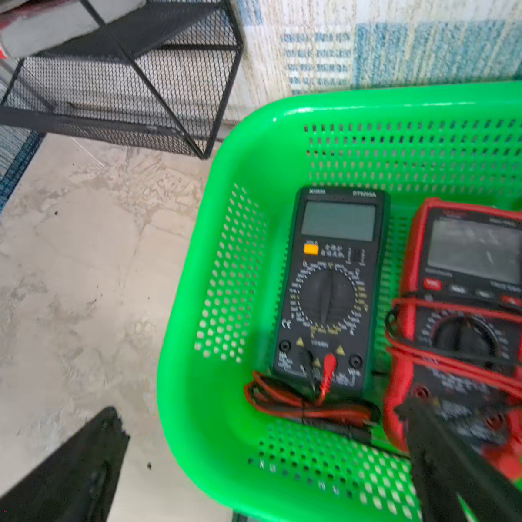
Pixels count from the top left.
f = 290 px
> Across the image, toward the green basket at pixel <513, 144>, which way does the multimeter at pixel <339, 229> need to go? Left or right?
Right
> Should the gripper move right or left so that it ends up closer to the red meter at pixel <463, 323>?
Right
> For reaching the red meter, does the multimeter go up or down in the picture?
Down
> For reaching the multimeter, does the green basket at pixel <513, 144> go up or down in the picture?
Down
